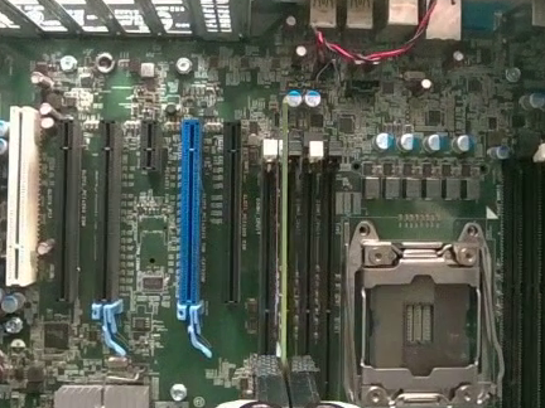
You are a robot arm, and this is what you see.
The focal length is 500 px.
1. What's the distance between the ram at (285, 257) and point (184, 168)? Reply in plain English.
Taking depth into account, the ram at (285, 257) and point (184, 168) are 66 millimetres apart.
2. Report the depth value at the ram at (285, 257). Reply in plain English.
The camera is separated from the ram at (285, 257) by 248 millimetres.
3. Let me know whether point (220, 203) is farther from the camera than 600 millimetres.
no
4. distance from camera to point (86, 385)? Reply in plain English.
The camera sees point (86, 385) at a depth of 244 millimetres.
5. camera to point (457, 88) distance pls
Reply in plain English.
Measured from the camera, point (457, 88) is 257 millimetres away.
